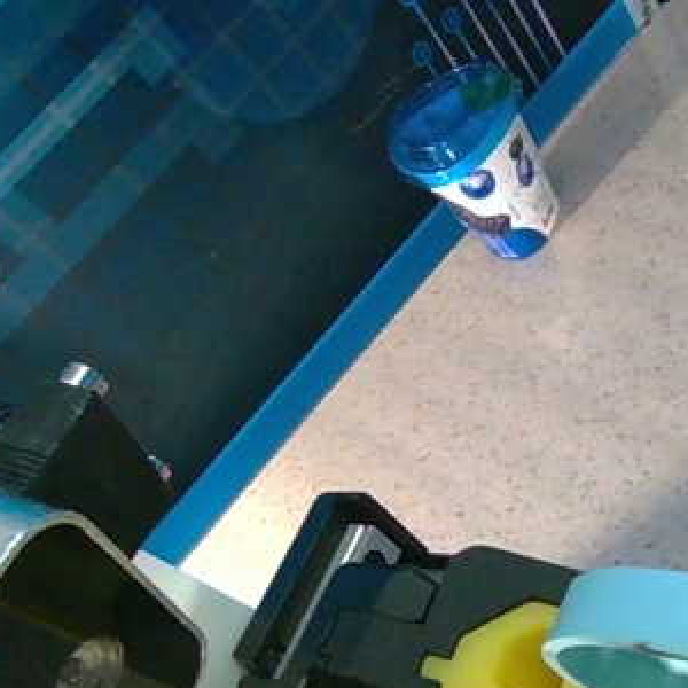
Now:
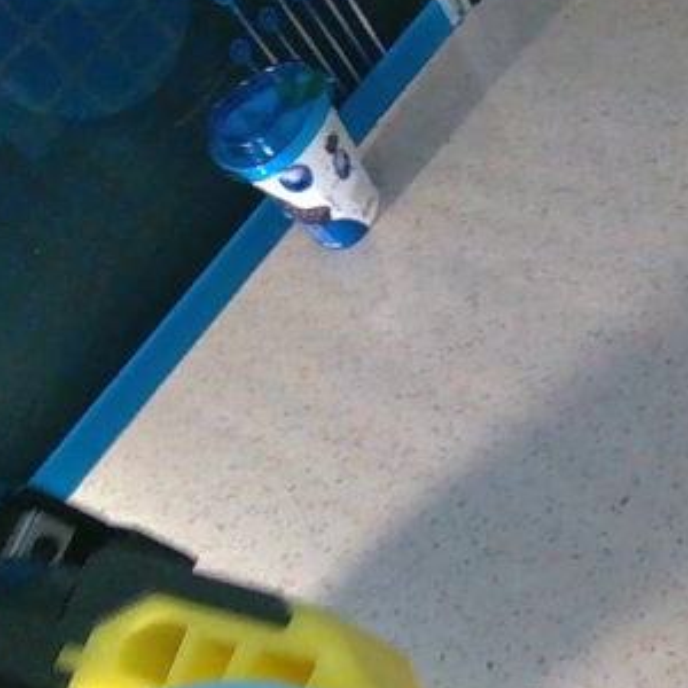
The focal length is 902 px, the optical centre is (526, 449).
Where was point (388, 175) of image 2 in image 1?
[569, 183]
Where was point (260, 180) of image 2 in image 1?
[440, 185]
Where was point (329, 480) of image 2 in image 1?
[501, 508]
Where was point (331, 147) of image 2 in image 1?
[515, 152]
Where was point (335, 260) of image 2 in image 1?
[511, 271]
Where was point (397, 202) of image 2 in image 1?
[579, 212]
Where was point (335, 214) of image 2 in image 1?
[515, 223]
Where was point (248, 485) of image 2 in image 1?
[414, 506]
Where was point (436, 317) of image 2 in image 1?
[622, 336]
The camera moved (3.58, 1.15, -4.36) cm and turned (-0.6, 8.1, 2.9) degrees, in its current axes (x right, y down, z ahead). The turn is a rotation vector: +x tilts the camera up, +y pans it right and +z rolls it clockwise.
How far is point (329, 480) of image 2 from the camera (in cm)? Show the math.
Same point in image 1: (501, 508)
Lens distortion: small
With the camera's turn undone = (501, 508) rotated by (0.6, -8.1, -2.9) degrees = (375, 504)
Disparity in x = 375 - 329 = 46 px
Pixels from centre = 375 - 526 = -151 px
Depth = (focal length * move right - pixels from centre * move ahead) / disparity = (902 * 3.58 - (-151) * (-4.36)) / 46 = (3229.16 - 658.36) / 46 = 2570.8 / 46 = 55.9 cm
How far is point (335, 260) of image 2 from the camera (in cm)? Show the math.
Same point in image 1: (511, 271)
Lens distortion: small
With the camera's turn undone = (511, 271) rotated by (0.6, -8.1, -2.9) degrees = (373, 263)
Disparity in x = 373 - 335 = 38 px
Pixels from centre = 373 - 526 = -153 px
Depth = (focal length * move right - pixels from centre * move ahead) / disparity = (902 * 3.58 - (-153) * (-4.36)) / 38 = (3229.16 - 667.08) / 38 = 2562.08 / 38 = 67.4 cm
